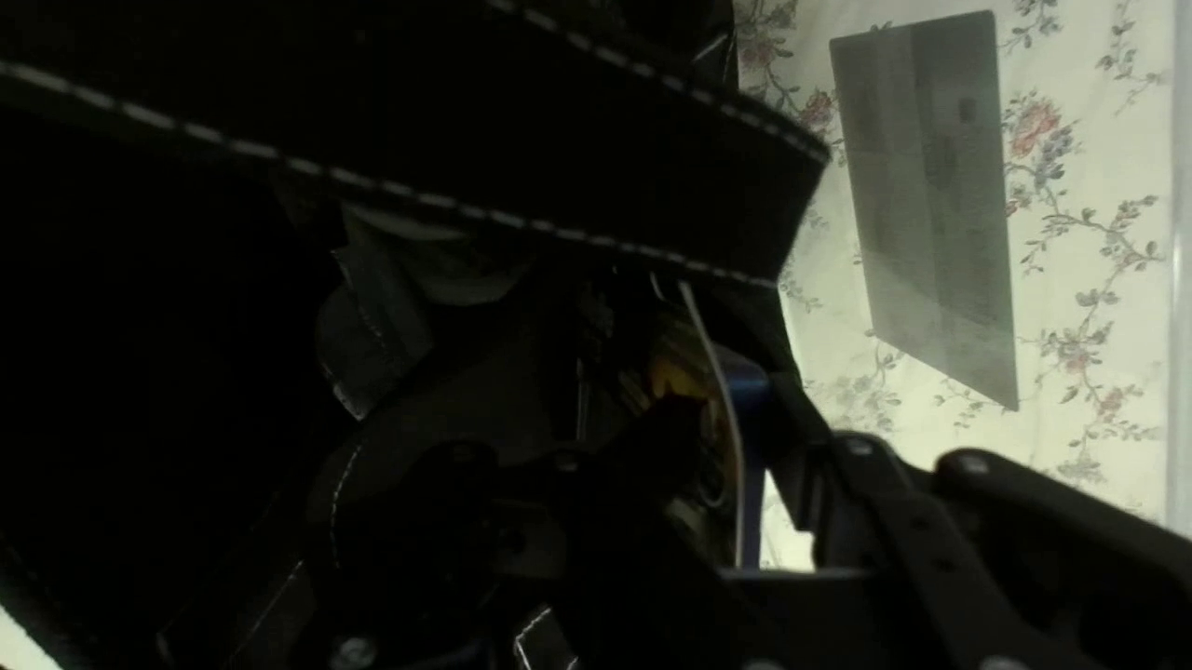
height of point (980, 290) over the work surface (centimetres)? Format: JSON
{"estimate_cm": 18.0}
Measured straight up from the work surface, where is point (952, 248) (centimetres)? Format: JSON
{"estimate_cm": 16.7}
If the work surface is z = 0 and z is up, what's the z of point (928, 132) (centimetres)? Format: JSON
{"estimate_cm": 16.1}
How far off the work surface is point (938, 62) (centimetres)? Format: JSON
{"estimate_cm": 17.0}
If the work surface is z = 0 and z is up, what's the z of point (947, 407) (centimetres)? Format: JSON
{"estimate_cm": 0.0}
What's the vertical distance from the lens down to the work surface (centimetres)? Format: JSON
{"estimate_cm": 42.3}
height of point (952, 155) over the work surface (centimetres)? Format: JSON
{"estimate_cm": 17.2}
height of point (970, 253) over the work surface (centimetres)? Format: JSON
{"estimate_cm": 17.7}
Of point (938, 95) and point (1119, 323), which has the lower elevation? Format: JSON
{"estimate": "point (1119, 323)"}
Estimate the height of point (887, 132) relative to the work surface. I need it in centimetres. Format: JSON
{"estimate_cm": 13.4}
